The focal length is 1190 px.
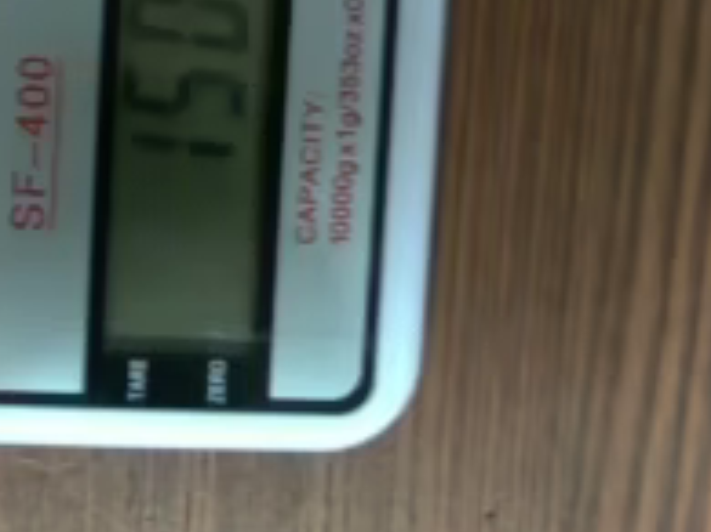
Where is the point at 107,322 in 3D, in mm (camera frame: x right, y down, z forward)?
(-32, 7, 154)

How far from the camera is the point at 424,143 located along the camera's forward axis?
0.522ft

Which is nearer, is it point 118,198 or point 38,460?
point 118,198

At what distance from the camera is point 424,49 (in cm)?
15.8

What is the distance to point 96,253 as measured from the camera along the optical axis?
152 millimetres

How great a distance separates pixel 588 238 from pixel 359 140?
0.137ft

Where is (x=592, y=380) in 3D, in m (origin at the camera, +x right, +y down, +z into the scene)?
(0.035, 0.017, 0.180)

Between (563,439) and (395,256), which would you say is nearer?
(395,256)

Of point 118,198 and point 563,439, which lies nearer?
point 118,198

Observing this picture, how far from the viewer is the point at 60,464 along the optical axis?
0.576 feet

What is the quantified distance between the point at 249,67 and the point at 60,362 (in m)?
0.05

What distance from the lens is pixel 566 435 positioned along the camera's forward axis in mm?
181

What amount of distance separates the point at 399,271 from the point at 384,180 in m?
0.01

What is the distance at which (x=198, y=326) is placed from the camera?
0.511ft

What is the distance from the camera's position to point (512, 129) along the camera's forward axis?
0.574ft

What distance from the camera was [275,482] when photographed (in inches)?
7.02

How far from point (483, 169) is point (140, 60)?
5.4cm

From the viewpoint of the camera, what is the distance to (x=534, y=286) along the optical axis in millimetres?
178

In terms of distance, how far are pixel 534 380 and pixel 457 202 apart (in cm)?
2.9

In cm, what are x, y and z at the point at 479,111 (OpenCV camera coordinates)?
(1.8, -2.3, 17.4)

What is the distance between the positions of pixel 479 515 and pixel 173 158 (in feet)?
0.24
